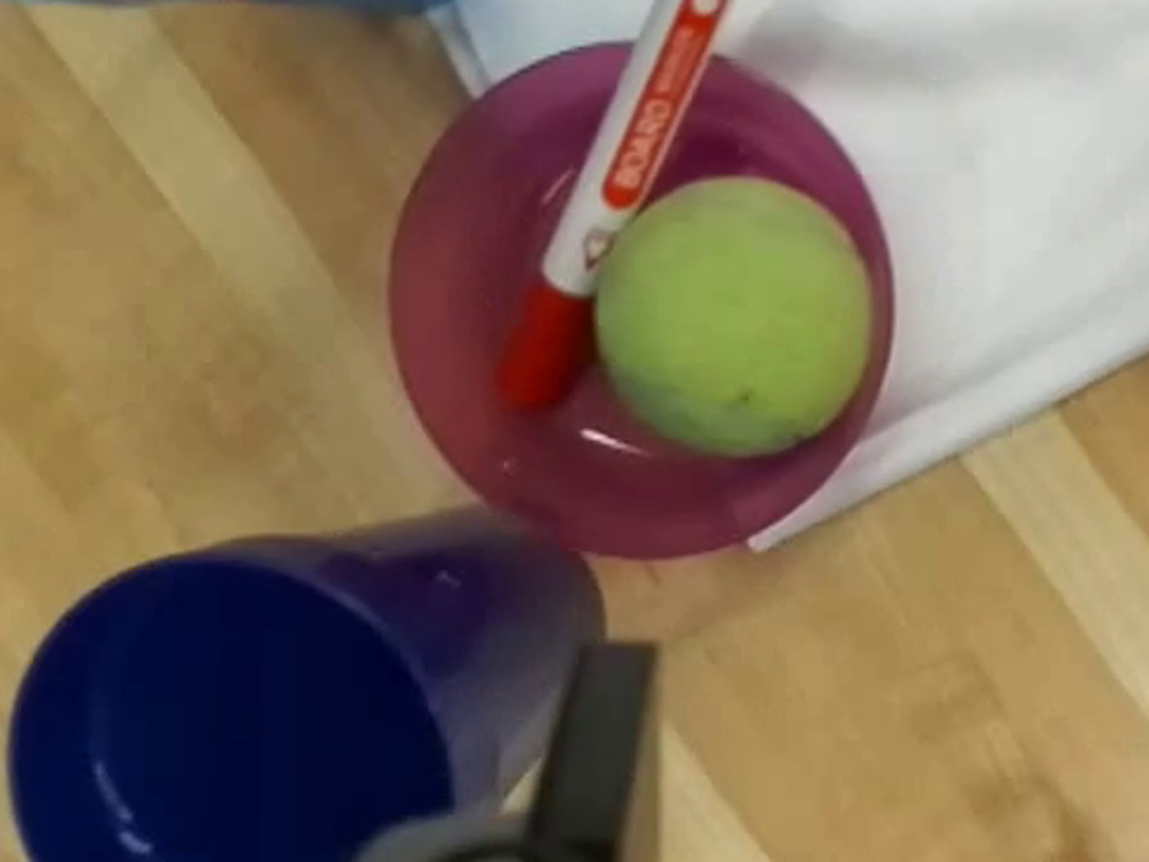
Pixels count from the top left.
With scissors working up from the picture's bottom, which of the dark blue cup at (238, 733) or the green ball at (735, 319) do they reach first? the dark blue cup
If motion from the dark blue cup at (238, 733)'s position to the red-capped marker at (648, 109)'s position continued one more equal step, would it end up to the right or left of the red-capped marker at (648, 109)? right
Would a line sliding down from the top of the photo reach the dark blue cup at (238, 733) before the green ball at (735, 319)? no
